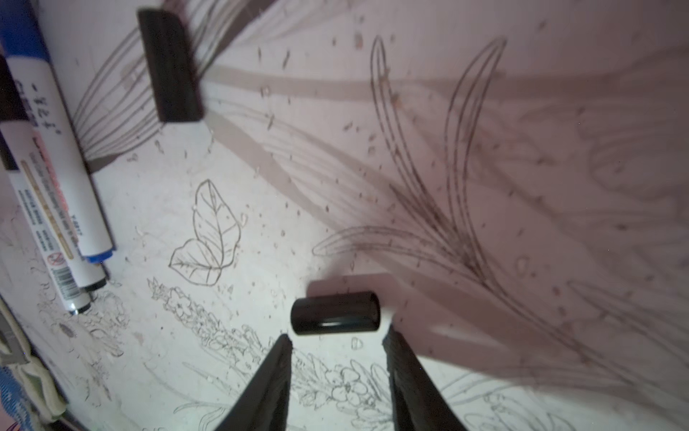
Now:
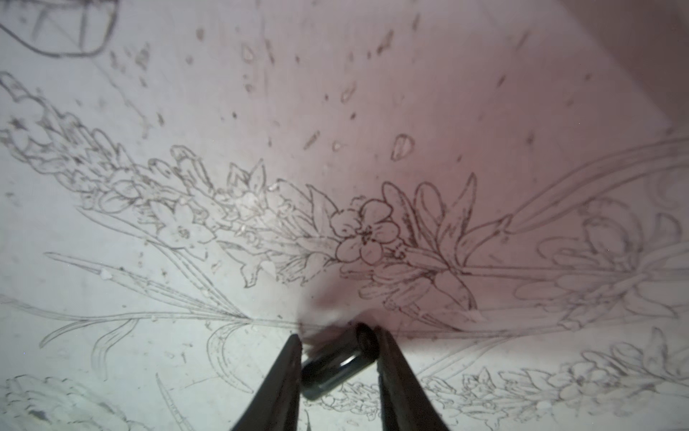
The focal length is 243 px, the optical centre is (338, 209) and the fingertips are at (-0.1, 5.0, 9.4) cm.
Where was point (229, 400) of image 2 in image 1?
out of view
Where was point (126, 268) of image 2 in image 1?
[219, 378]
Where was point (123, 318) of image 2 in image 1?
[216, 406]
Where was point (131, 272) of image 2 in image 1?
[222, 381]
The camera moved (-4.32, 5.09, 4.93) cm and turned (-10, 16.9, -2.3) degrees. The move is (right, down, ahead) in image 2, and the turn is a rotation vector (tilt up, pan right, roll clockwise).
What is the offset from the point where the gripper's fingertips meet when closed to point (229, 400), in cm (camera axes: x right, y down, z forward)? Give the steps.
In image 1: out of view, so can't triangulate
Depth by eye: about 12.8 cm
Right of the camera: about -5.7 cm
Down from the camera: about 9.4 cm
Offset = (right, down, depth) - fingertips = (-5.7, 9.4, 12.8) - (-0.1, 5.0, 9.4) = (-5.6, 4.4, 3.4) cm
Between the fingers? no
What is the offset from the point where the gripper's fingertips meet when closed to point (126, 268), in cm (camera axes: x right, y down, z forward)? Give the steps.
In image 1: (219, 378)
Lens distortion: small, but non-square pixels can throw off triangulation
Depth by eye: about 9.4 cm
Right of the camera: about -8.2 cm
Down from the camera: about 2.1 cm
Offset = (right, down, depth) - fingertips = (-8.2, 2.1, 9.4) - (-0.1, 5.0, 9.4) = (-8.1, -2.9, 0.0) cm
Between the fingers? no
